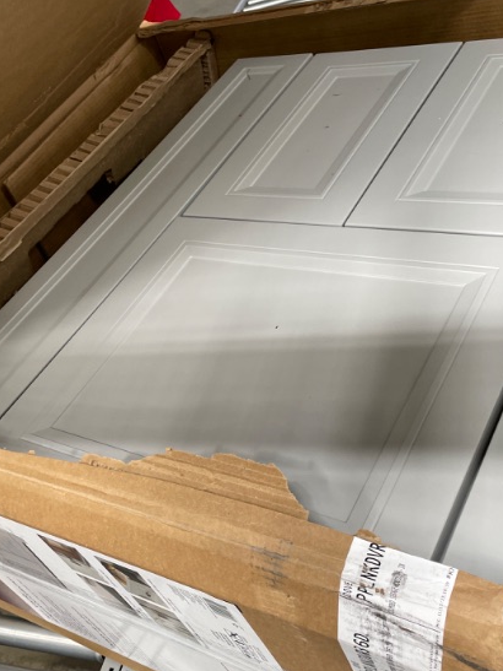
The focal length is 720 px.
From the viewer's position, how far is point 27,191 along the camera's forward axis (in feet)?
3.73

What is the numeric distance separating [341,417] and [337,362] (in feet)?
0.23

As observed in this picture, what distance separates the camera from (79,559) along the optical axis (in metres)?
0.62

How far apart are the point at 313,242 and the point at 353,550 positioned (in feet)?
1.63

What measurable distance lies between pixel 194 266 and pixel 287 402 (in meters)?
0.29

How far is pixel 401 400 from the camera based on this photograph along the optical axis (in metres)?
0.67

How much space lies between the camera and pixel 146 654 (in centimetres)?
89

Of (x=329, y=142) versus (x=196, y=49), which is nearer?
(x=329, y=142)

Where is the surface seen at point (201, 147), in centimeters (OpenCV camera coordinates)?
(-8, -30, 115)

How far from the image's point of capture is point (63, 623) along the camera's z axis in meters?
1.01

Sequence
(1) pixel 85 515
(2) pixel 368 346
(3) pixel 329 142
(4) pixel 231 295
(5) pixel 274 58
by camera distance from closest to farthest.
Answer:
(1) pixel 85 515 < (2) pixel 368 346 < (4) pixel 231 295 < (3) pixel 329 142 < (5) pixel 274 58

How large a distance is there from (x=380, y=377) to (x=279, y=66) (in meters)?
0.74

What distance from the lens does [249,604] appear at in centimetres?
49

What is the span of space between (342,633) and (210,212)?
679 mm

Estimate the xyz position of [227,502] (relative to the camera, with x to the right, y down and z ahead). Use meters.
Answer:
(-0.02, 0.12, 0.52)

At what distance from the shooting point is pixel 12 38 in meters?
0.89

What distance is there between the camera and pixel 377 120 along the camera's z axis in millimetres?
1013

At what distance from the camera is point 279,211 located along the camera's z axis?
0.95 m

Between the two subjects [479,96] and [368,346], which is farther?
[479,96]

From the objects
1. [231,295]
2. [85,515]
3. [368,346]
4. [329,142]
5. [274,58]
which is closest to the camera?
[85,515]

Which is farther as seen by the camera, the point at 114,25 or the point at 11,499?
the point at 114,25

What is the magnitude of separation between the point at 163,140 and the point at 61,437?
2.04 feet

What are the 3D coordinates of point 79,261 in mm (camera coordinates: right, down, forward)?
(-251, -107, 1046)
